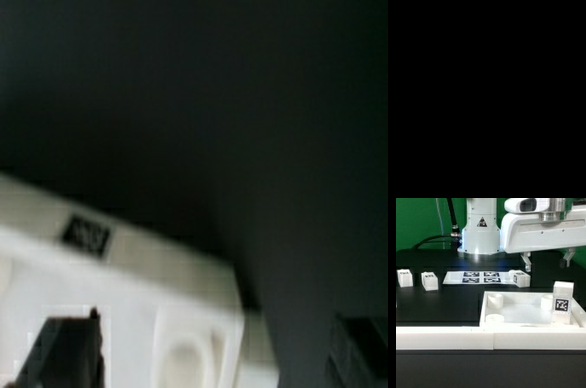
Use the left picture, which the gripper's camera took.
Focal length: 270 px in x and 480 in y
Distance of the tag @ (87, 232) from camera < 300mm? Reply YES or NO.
YES
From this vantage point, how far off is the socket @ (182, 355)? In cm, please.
15.3cm from the camera.
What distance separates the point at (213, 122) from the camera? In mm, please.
It's 152mm away.
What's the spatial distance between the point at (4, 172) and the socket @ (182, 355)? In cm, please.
About 11.2cm, straight-line.
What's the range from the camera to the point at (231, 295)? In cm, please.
It's about 15.0cm away.
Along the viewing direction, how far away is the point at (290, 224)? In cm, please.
Around 16.5cm.
